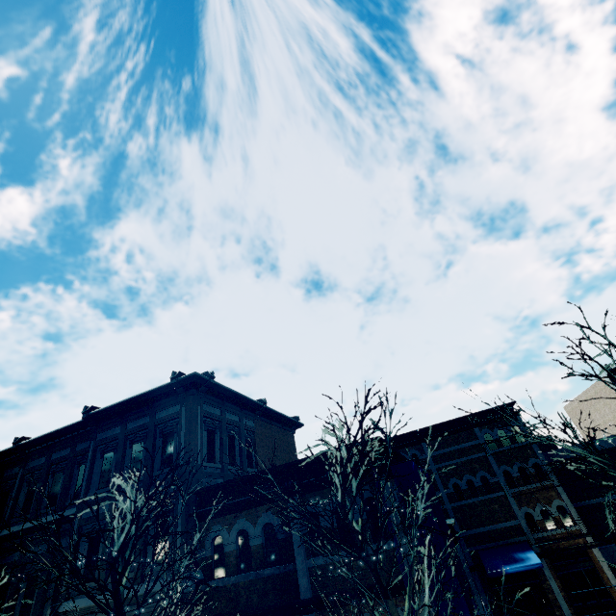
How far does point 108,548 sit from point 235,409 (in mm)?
9167

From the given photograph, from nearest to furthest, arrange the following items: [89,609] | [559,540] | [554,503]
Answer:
[89,609] → [559,540] → [554,503]

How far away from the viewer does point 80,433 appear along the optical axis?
15.0 metres

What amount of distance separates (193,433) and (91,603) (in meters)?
5.88

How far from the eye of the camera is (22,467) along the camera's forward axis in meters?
15.4

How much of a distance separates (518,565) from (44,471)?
84.8 ft

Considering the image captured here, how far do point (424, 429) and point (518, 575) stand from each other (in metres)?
9.48

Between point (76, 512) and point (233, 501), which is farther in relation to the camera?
point (76, 512)

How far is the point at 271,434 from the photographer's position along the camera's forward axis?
1877 centimetres

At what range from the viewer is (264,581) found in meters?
9.37

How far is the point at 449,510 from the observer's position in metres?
21.4

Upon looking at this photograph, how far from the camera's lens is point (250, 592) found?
9.37 meters

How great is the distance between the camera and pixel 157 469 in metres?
12.3

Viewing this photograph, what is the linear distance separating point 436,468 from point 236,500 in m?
17.9

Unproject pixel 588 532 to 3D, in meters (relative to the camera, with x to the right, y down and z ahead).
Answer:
(16.75, 13.42, 18.39)

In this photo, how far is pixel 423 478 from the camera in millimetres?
6820

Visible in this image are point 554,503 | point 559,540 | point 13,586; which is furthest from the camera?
point 554,503

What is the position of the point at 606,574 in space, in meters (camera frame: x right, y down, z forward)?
(16.98, 15.12, 17.50)

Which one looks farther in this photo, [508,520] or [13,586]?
[508,520]

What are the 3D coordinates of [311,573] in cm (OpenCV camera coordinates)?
(10, 778, 904)

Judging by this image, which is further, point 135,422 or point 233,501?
point 135,422

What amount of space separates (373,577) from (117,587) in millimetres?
4961

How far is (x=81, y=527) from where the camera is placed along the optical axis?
1227 centimetres
